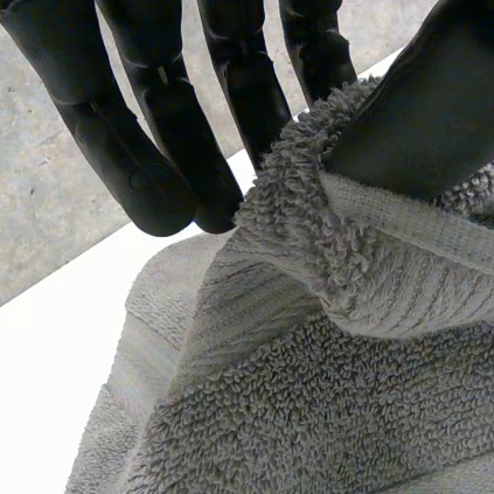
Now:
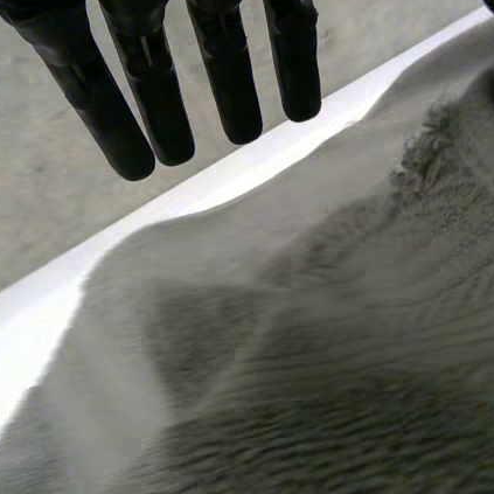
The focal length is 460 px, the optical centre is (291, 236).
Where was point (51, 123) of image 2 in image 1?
[43, 147]
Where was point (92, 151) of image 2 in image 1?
[82, 172]
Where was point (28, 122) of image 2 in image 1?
[20, 147]
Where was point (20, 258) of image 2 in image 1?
[14, 277]
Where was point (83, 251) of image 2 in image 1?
[78, 268]
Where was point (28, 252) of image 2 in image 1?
[22, 271]
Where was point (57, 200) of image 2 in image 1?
[49, 220]
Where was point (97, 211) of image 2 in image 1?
[87, 229]
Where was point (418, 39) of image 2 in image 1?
[374, 61]
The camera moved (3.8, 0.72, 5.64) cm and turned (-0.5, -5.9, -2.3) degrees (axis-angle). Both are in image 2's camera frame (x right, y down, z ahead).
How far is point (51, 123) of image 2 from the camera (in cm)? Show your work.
In image 1: (43, 147)
Lens distortion: small
Without the rotation = (43, 147) rotated by (0.5, 5.9, 2.3) degrees = (104, 139)
Shift in x = 104 - 51 = 53 px
Pixels from centre = 104 - 291 = -187 px
Depth = (focal length × move right - pixels from centre × move ahead) / shift = (460 × 3.8 - (-187) × 5.64) / 53 = (1748 - (-1054.68)) / 53 = 2802.68 / 53 = 52.9 cm
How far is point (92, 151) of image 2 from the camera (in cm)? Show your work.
In image 1: (82, 172)
Lens distortion: small
Without the rotation = (82, 172) rotated by (0.5, 5.9, 2.3) degrees = (139, 163)
Shift in x = 139 - 92 = 47 px
Pixels from centre = 139 - 291 = -152 px
Depth = (focal length × move right - pixels from centre × move ahead) / shift = (460 × 3.8 - (-152) × 5.64) / 47 = (1748 - (-857.28)) / 47 = 2605.28 / 47 = 55.4 cm
